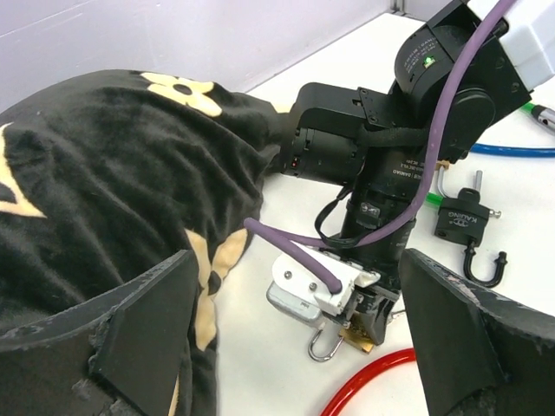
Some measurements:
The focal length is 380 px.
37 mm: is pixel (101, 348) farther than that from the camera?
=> Yes.
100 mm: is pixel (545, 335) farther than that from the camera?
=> No.
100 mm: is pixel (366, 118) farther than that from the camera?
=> Yes.
